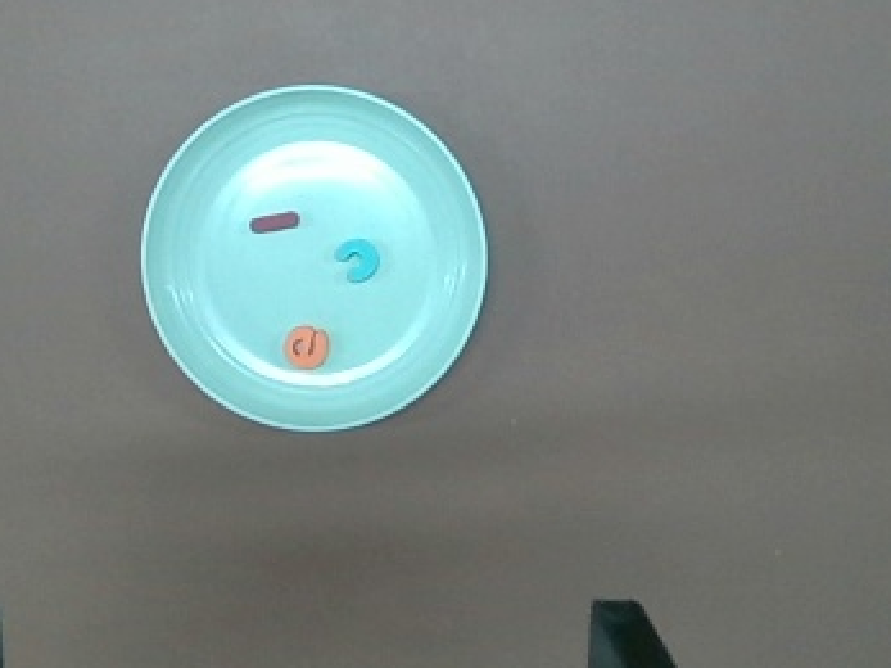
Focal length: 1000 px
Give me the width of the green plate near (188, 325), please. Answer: I'd say 19.9 centimeters.
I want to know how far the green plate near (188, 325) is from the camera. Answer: Estimated at 58.0 centimeters.
